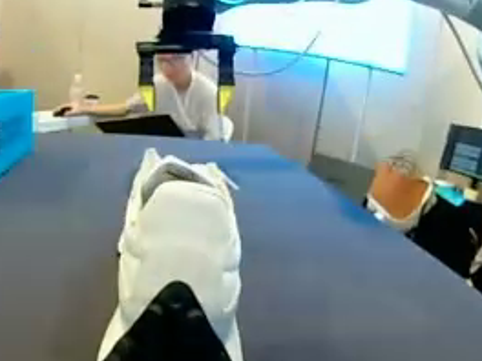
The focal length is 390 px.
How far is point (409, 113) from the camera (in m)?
2.318
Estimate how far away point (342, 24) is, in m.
1.781
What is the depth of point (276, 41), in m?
1.926
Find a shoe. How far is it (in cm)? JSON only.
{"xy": [172, 347], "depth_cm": 19.7}
